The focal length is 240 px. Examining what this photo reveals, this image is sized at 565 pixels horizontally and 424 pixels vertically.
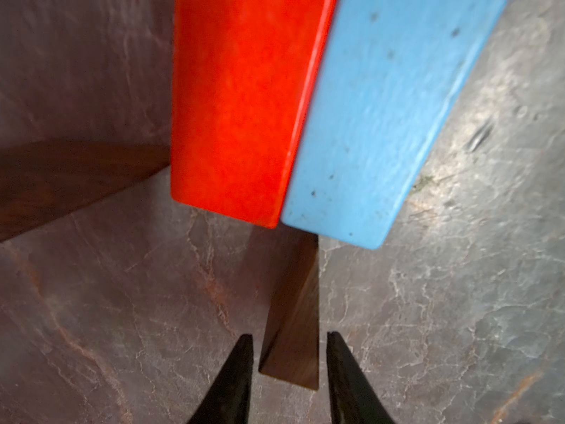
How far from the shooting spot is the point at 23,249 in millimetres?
123

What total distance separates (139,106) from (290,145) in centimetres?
6.2

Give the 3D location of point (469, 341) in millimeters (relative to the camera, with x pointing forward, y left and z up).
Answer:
(113, -91, -59)

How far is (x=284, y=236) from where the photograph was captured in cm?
10.0

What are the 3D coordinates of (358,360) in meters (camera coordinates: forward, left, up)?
(0.129, -0.042, -0.076)

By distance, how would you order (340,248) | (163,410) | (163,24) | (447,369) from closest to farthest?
(163,24) < (340,248) < (447,369) < (163,410)

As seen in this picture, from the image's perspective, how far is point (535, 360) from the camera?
0.373 feet

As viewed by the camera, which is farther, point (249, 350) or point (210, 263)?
point (210, 263)

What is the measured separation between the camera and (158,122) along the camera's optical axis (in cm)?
8.5

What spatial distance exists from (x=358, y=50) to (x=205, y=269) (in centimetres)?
10.1

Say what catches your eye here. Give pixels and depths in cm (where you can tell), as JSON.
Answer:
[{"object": "red-and-blue cube", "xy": [247, 110], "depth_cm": 5.1}, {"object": "brown wedge", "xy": [293, 311]}]

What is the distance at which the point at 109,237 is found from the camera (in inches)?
4.41

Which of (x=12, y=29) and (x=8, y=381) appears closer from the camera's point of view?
(x=12, y=29)

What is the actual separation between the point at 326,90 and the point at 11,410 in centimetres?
34.5

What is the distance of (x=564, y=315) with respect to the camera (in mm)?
100

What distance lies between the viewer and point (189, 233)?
105 millimetres

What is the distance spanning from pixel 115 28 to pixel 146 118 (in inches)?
0.98

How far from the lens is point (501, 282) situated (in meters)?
0.096
